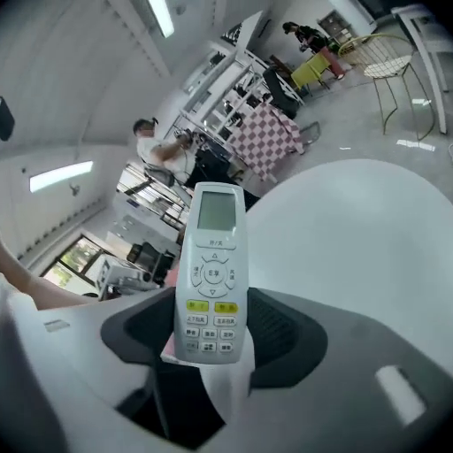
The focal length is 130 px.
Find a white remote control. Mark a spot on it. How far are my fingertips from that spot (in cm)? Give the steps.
Where the fingertips would meet: pixel (205, 284), depth: about 10.7 cm
White remote control: pixel (211, 265), depth: about 9.4 cm
Forward = object depth - fingertip depth = 9.4 - 10.7 = -1.3 cm
Right of the fingertips: about 0.5 cm
Down from the fingertips: about -2.1 cm
Distance = sqrt(forward^2 + right^2 + down^2) = sqrt((-1.3)^2 + 0.5^2 + (-2.1)^2) = 2.5 cm
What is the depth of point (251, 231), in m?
0.33
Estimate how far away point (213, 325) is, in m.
0.08
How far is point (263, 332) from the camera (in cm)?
6.7
